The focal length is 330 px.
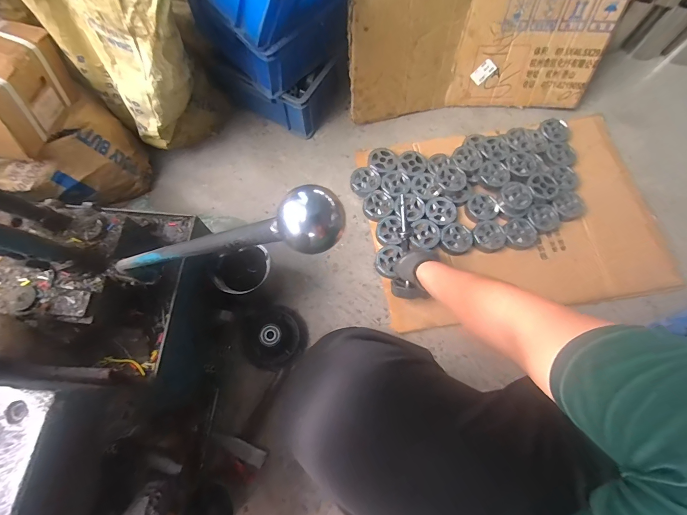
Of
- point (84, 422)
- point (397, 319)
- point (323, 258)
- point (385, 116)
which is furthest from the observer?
point (385, 116)

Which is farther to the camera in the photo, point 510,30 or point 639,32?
point 639,32

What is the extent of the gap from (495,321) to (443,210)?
0.48 m

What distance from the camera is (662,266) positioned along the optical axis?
0.86 m

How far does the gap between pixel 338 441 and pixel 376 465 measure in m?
0.05

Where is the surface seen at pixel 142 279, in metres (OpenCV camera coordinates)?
(-0.297, 0.032, 0.493)

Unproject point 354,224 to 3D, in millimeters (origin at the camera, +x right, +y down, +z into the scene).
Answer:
(29, -87, 870)

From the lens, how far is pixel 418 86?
93.7 cm

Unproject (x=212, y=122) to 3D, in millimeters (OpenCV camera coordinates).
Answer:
(-383, -393, 972)

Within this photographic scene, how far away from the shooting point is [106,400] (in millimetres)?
396

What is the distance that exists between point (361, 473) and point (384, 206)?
0.66m

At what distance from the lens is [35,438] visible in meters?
0.32

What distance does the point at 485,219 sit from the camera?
2.784 ft

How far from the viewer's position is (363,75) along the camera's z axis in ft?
2.81

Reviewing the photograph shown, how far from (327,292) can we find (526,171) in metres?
0.61

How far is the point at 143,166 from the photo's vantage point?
88.8 centimetres

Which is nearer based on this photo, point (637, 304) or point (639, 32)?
point (637, 304)

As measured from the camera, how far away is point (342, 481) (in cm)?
29.4

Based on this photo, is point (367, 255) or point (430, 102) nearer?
point (367, 255)

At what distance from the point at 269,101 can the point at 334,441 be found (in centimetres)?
84.4

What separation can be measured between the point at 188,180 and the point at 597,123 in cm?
120.8

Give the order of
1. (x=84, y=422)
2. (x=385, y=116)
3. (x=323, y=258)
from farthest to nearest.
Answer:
(x=385, y=116) → (x=323, y=258) → (x=84, y=422)

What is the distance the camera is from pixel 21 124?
2.069 ft
